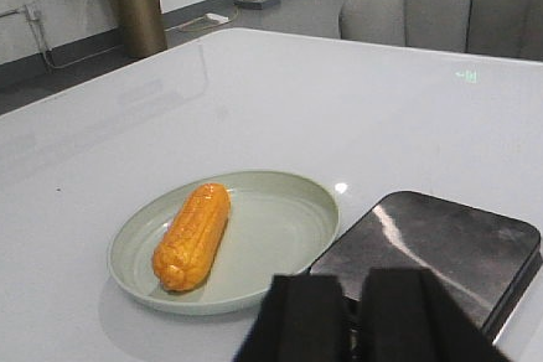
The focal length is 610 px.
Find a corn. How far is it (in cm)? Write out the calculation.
Location: (184, 257)
Edges: (171, 223), (215, 250)
Size in pixels = sqrt((215 - 171)^2 + (250 - 223)^2) = 52 px
Physical size: about 4.3 cm
Distance = focal length * physical size / size in pixels = 610 * 4.3 / 52 = 50.4 cm
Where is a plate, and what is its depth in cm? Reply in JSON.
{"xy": [283, 222], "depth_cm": 56.4}
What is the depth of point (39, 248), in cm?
58.0
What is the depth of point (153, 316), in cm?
47.8
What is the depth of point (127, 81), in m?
0.988
